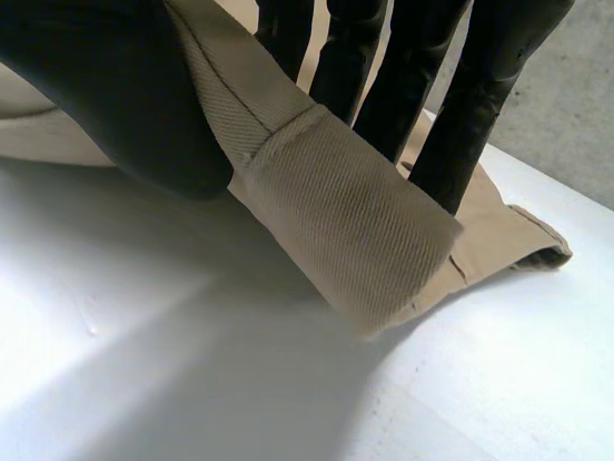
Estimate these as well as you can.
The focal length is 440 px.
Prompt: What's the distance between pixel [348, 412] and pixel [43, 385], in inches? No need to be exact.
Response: About 4 in, straight-line.

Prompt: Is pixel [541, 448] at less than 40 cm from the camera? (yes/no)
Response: yes

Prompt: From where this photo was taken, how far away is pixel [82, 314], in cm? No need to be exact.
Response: Pixel [82, 314] sits about 16 cm away.

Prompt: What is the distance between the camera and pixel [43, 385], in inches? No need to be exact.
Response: 6 in, roughly.

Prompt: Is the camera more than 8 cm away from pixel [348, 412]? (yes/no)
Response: yes

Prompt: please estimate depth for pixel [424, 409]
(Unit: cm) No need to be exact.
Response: 19 cm from the camera.

